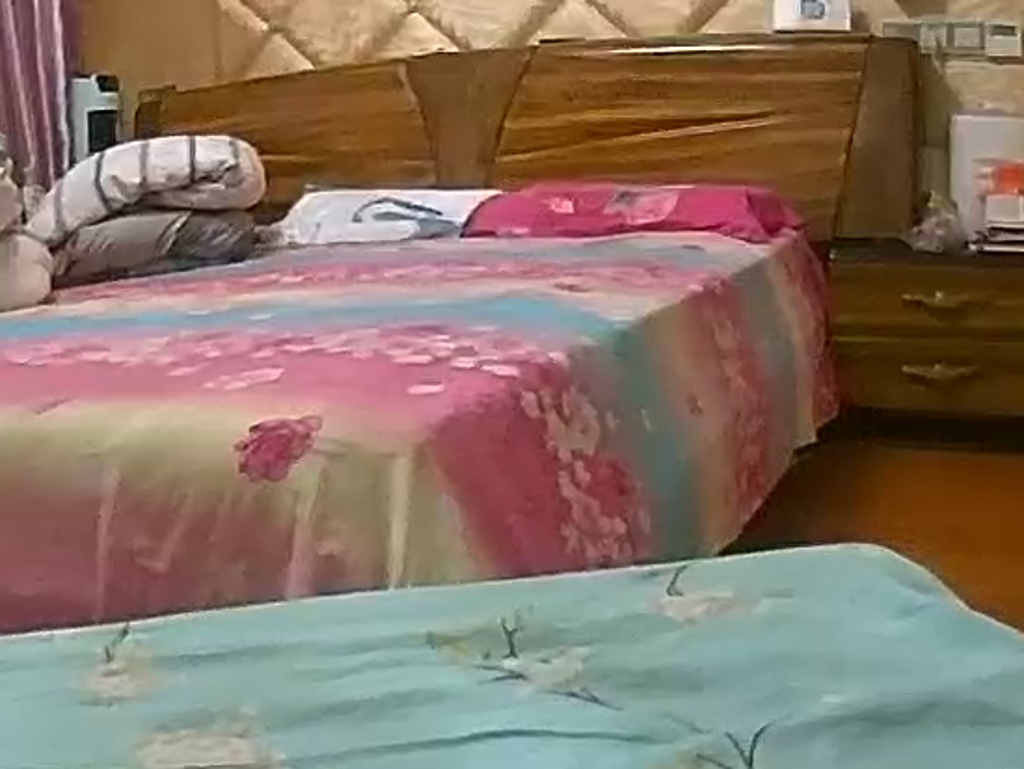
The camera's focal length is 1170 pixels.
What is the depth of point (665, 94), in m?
2.457
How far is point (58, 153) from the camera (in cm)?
292.8
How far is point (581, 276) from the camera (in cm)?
155.8
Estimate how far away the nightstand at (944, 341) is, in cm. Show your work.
Actual size ≈ 32.6 cm
Opposite edges: (940, 413), (950, 254)
Size in the image = √((950 - 940)² + (413 - 254)²) = 159 px
Depth = focal length · actual size / size in the image = 1170 · 32.6 / 159 = 239.9 cm
